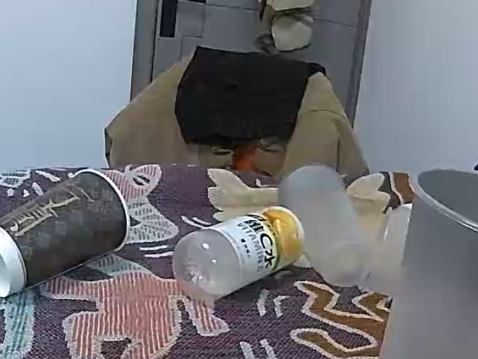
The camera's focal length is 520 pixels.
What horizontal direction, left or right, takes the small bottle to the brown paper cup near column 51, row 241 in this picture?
left
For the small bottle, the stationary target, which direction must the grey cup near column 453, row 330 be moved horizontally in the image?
left
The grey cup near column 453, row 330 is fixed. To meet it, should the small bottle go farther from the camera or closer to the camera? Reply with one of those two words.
closer
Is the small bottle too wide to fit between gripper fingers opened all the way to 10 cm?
no
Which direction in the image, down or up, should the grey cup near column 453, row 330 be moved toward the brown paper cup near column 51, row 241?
up
